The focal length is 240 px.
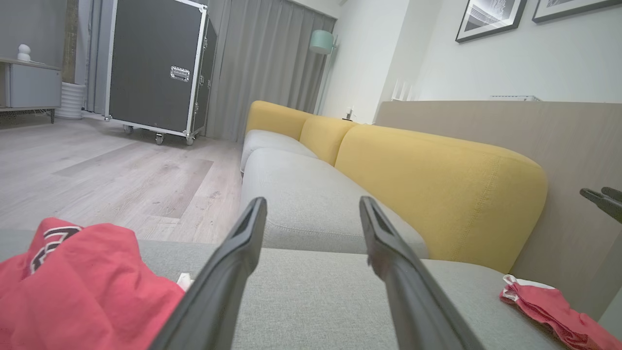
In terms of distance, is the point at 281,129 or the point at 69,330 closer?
the point at 69,330

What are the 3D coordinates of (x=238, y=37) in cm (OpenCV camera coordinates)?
(-95.1, -193.8, 305.6)

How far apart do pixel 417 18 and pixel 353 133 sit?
105.7 cm

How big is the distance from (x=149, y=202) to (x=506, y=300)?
1.408m

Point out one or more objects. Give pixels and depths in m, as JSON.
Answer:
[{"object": "black wheeled case", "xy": [155, 68], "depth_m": 2.035}]

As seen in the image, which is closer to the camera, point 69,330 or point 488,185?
point 69,330

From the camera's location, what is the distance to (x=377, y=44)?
2021 mm

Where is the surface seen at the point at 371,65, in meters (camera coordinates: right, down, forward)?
(0.530, -1.050, 2.059)

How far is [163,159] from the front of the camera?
6.138 feet

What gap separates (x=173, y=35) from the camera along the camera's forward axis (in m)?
1.988

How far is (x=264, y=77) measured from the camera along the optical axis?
10.767 feet

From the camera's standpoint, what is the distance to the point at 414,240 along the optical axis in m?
0.745

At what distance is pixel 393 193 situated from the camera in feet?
3.373

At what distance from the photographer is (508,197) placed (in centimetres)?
68.2

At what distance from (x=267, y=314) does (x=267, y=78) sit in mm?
3491

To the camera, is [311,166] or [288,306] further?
[311,166]

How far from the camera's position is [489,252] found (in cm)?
73.7

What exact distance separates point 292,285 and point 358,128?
1361mm
